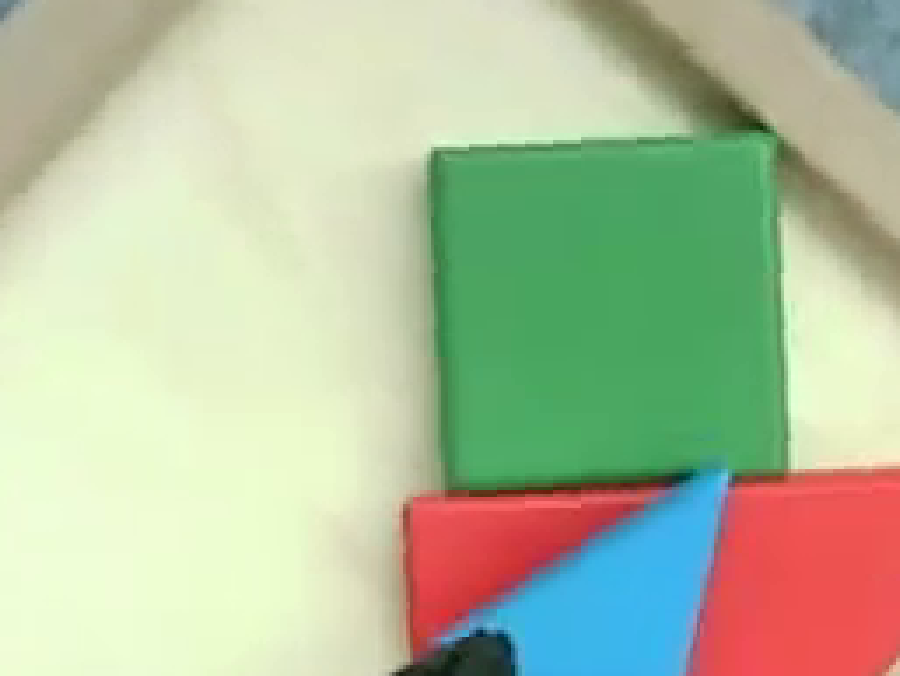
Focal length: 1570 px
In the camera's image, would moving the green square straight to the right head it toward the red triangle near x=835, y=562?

yes

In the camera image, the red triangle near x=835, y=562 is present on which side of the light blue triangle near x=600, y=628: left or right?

right

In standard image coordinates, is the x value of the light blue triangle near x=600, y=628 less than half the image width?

no

